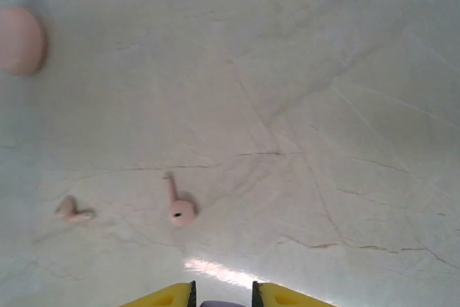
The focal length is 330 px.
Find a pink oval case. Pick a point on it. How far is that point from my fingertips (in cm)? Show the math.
Where the fingertips would meet: pixel (224, 300), depth ≈ 9.3 cm
Pink oval case: pixel (18, 40), depth ≈ 23.8 cm
Ahead = object depth − fingertip depth = 23.8 − 9.3 = 14.5 cm
Right of the fingertips ≈ -14.8 cm
Down from the fingertips ≈ -13.5 cm
Total distance = √(ahead² + right² + down²) = √(14.5² + (-14.8)² + (-13.5)²) = 24.7 cm
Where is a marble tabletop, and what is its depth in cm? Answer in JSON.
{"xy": [357, 125], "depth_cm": 15.8}
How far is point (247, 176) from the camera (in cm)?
18.6
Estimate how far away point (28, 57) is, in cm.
24.2
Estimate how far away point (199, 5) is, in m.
0.188
